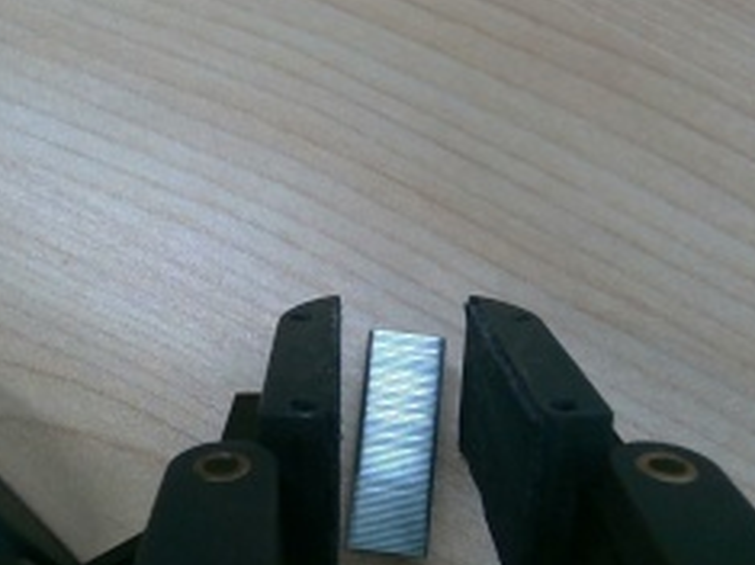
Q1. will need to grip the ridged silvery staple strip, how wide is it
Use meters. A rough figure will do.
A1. 0.01 metres

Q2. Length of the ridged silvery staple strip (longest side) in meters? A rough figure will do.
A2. 0.03 metres

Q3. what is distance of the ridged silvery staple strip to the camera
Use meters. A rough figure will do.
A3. 0.11 metres

